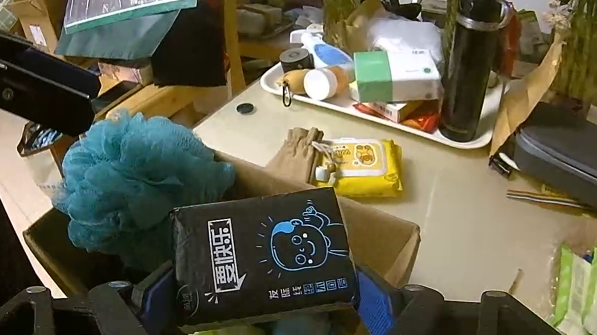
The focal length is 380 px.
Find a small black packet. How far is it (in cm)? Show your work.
Location: (254, 259)
Endpoints: (174, 270), (348, 247)
Size in the image = √((348 − 174)² + (270 − 247)²) = 176 px
Actual size ≈ 6.1 cm
Depth = focal length × actual size / size in the image = 380 × 6.1 / 176 = 13.2 cm
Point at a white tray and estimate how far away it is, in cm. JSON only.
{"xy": [340, 103], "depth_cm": 63.6}
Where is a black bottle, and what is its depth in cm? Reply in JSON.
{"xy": [482, 13], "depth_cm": 39.4}
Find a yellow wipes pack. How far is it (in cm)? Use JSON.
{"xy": [360, 167], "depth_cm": 46.8}
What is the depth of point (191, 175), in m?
0.254
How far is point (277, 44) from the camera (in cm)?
106.2
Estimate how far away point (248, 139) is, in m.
0.606
